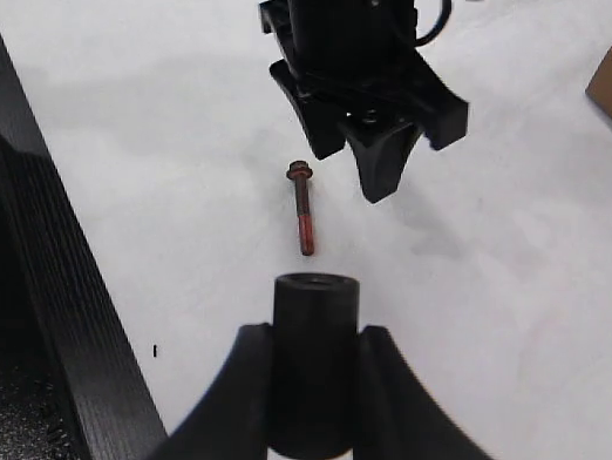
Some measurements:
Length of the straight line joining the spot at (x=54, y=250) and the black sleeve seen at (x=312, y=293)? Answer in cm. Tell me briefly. Just about 37.2 cm.
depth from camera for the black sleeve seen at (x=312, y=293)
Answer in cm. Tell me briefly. I'd estimate 10.7 cm.
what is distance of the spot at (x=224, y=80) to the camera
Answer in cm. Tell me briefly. Approximately 50.1 cm.
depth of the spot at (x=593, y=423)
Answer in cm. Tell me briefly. Looks like 36.5 cm.
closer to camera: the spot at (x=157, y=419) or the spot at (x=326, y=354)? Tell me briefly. Pretty sure it's the spot at (x=326, y=354).
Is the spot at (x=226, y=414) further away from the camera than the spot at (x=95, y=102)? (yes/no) No.
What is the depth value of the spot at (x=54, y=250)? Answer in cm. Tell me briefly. Depth: 42.9 cm.
